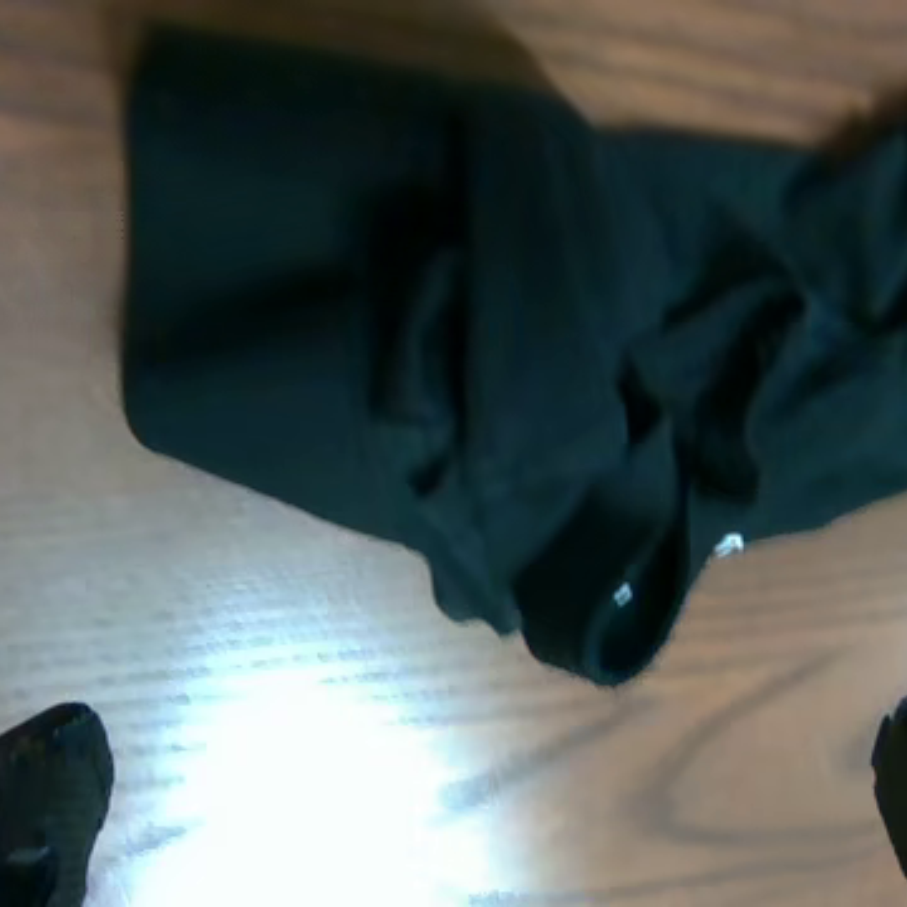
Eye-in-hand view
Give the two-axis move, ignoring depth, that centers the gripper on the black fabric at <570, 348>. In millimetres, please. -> right: 19 millimetres; up: 8 millimetres
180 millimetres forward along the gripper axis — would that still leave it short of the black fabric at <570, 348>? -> no
